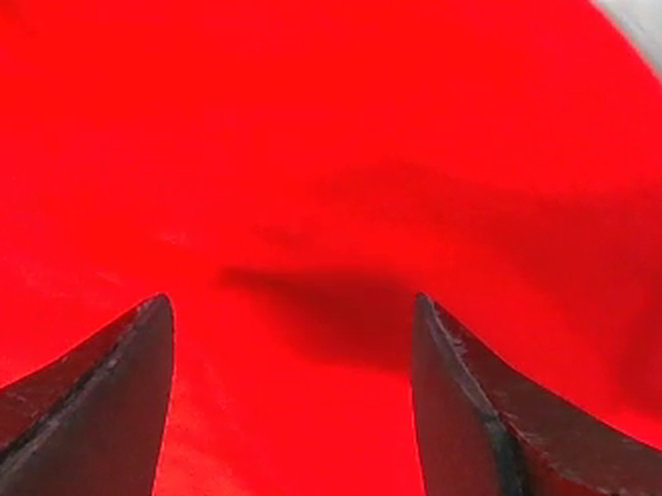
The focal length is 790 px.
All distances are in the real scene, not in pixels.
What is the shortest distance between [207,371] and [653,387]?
0.312 ft

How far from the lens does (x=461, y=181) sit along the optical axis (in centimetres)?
14.9

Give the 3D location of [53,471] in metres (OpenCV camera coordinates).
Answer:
(-0.030, 0.024, 0.085)

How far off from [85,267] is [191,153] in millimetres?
40

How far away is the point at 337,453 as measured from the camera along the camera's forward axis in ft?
0.591

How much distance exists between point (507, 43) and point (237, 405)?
9.9cm

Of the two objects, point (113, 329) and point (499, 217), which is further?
point (499, 217)

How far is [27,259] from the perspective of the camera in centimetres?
17.7

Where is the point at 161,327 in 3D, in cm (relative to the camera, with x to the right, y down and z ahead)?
(-3.0, 1.4, 13.9)

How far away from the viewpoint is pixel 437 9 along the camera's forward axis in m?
0.142

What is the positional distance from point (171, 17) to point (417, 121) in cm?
5.2

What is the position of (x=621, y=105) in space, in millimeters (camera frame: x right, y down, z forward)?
(52, -26, 140)

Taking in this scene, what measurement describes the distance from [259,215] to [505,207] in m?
0.049

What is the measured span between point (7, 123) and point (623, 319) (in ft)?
0.438

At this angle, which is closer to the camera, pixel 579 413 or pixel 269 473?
pixel 579 413

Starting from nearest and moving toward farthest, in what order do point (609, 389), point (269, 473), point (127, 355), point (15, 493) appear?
point (15, 493) < point (127, 355) < point (609, 389) < point (269, 473)

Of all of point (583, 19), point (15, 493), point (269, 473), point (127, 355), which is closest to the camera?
point (15, 493)

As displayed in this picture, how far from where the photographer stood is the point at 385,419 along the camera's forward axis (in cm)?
17.6

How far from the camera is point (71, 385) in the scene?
99 millimetres

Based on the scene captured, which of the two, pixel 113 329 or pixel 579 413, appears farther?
pixel 113 329

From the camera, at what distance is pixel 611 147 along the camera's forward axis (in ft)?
0.463

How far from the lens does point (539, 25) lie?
14.0 centimetres

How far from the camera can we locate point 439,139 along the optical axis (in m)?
0.148
